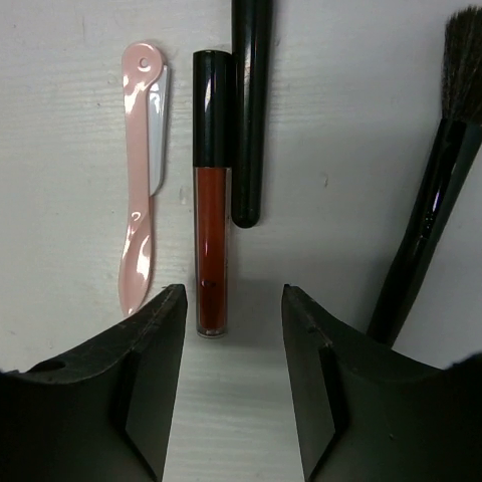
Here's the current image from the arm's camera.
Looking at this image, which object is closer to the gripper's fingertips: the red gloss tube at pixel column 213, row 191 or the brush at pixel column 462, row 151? The red gloss tube
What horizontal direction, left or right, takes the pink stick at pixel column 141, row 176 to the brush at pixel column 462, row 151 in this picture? Right
